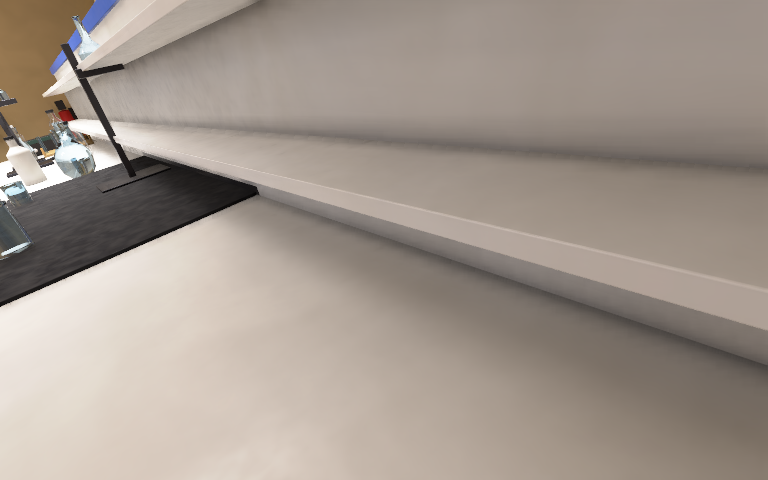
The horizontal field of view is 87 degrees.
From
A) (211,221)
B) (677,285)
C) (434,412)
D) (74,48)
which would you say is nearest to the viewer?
(677,285)

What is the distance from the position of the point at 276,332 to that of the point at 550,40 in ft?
1.56

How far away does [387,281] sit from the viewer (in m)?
0.62

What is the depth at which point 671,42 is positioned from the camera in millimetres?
311

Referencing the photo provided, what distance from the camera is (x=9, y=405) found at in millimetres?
546

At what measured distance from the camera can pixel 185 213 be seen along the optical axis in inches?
43.32

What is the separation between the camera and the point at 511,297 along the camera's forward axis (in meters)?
0.52

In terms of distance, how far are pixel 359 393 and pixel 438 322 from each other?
135mm

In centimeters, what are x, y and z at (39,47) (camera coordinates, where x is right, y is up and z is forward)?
(-388.8, 217.2, 458.2)

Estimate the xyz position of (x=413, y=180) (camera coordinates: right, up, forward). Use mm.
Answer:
(32, 65, 441)

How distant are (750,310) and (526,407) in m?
0.22

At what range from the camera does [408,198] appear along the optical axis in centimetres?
40.0

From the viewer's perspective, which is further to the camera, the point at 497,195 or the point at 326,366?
the point at 326,366

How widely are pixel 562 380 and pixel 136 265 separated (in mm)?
863

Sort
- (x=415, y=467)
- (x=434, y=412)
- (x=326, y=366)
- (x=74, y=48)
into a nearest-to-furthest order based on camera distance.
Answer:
(x=415, y=467) < (x=434, y=412) < (x=326, y=366) < (x=74, y=48)

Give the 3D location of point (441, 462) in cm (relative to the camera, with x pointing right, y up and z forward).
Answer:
(5.0, -19.2, 35.1)

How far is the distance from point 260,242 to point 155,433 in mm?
451

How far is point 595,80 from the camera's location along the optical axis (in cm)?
36.3

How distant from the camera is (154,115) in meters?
1.60

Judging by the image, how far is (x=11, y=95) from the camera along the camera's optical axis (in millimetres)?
4522

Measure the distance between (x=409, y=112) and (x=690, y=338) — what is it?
0.41 metres

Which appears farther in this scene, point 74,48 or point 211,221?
point 74,48

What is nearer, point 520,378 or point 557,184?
point 557,184
